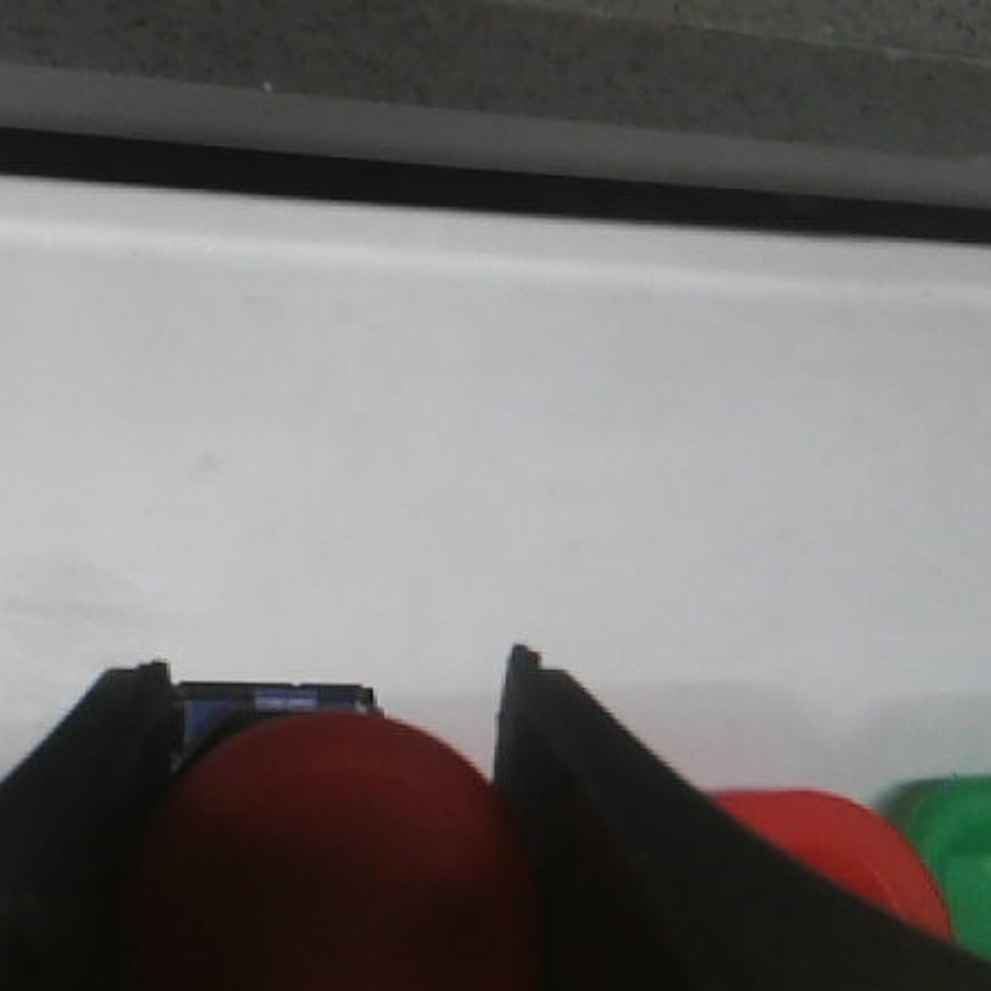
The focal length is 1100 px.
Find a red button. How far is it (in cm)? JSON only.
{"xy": [331, 897], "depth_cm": 9.4}
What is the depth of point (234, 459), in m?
0.306
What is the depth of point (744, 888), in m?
0.075
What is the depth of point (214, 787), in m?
0.100
